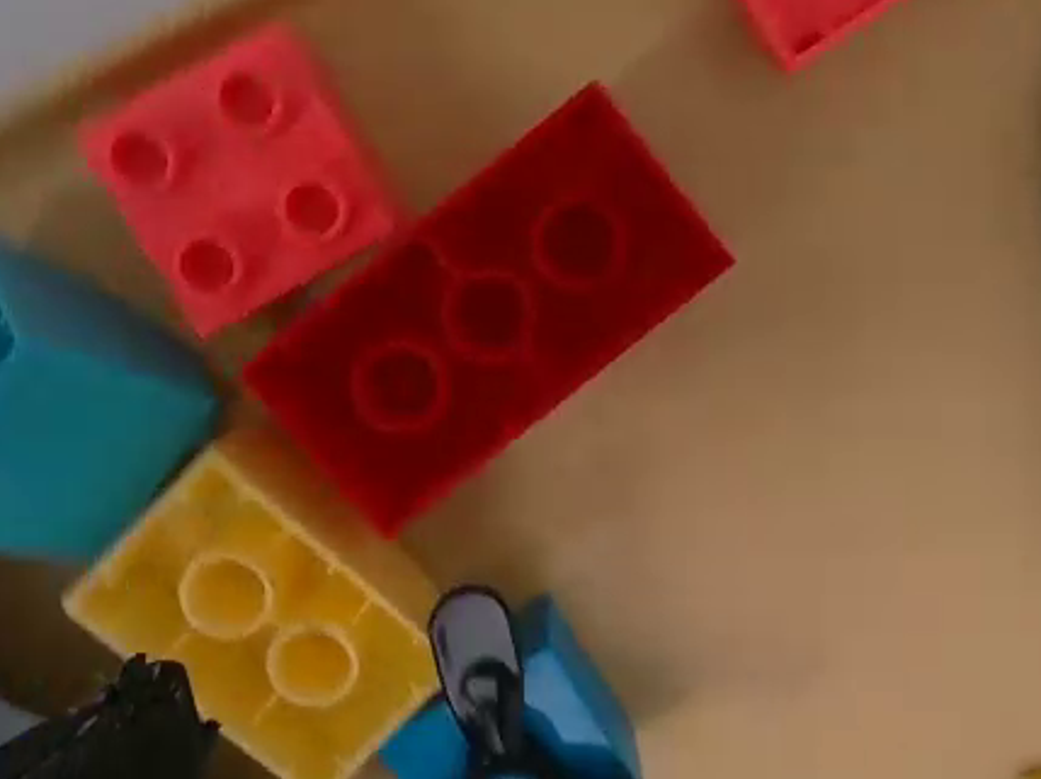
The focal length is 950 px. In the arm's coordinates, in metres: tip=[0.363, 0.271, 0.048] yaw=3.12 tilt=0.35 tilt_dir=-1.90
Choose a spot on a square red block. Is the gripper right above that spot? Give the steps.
Square red block: pixel (234, 168)
Going straight down, the gripper lands at: (609, 519)
Offset right in the image ≈ -0.054 m
Offset up in the image ≈ 0.059 m
Image right, in the arm's axes = (cos(yaw), sin(yaw)) = (cos(3.12), sin(3.12)) = (-1.000, 0.022)
Image up, in the arm's axes = (-sin(yaw), cos(yaw)) = (-0.022, -1.000)
Move = offset right × image right + offset up × image up = -0.054 × (-1.000, 0.022) + 0.059 × (-0.022, -1.000) = (0.053, -0.060) m
New position = tip + move = (0.363, 0.271) + (0.053, -0.060) = (0.416, 0.211) m
Distance to move = √(0.053² + (-0.060)²) = 0.080 m
Lined up (within 0.02 m)? 0.080 ≥ 0.02, so no
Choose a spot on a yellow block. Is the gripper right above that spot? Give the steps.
Yellow block: pixel (251, 578)
Going straight down, the gripper lands at: (609, 519)
Offset right in the image ≈ -0.057 m
Offset up in the image ≈ -0.002 m
Image right, in the arm's axes = (cos(yaw), sin(yaw)) = (cos(3.12), sin(3.12)) = (-1.000, 0.022)
Image up, in the arm's axes = (-sin(yaw), cos(yaw)) = (-0.022, -1.000)
Move = offset right × image right + offset up × image up = -0.057 × (-1.000, 0.022) + (-0.002) × (-0.022, -1.000) = (0.057, 0.001) m
New position = tip + move = (0.363, 0.271) + (0.057, 0.001) = (0.420, 0.272) m
Distance to move = √(0.057² + 0.001²) = 0.057 m
Lined up (within 0.02 m)? 0.057 ≥ 0.02, so no
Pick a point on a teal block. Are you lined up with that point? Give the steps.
Teal block: pixel (30, 411)
Going straight down, the gripper lands at: (609, 519)
Offset right in the image ≈ -0.081 m
Offset up in the image ≈ 0.026 m
Image right, in the arm's axes = (cos(yaw), sin(yaw)) = (cos(3.12), sin(3.12)) = (-1.000, 0.022)
Image up, in the arm's axes = (-sin(yaw), cos(yaw)) = (-0.022, -1.000)
Move = offset right × image right + offset up × image up = -0.081 × (-1.000, 0.022) + 0.026 × (-0.022, -1.000) = (0.080, -0.028) m
New position = tip + move = (0.363, 0.271) + (0.080, -0.028) = (0.443, 0.243) m
Distance to move = √(0.080² + (-0.028)²) = 0.085 m
Lined up (within 0.02 m)? 0.085 ≥ 0.02, so no
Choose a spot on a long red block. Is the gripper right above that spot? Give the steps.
Long red block: pixel (569, 246)
Going straight down, the gripper lands at: (609, 519)
Offset right in the image ≈ -0.007 m
Offset up in the image ≈ 0.048 m
Image right, in the arm's axes = (cos(yaw), sin(yaw)) = (cos(3.12), sin(3.12)) = (-1.000, 0.022)
Image up, in the arm's axes = (-sin(yaw), cos(yaw)) = (-0.022, -1.000)
Move = offset right × image right + offset up × image up = -0.007 × (-1.000, 0.022) + 0.048 × (-0.022, -1.000) = (0.006, -0.048) m
New position = tip + move = (0.363, 0.271) + (0.006, -0.048) = (0.369, 0.223) m
Distance to move = √(0.006² + (-0.048)²) = 0.048 m
Lined up (within 0.02 m)? 0.048 ≥ 0.02, so no
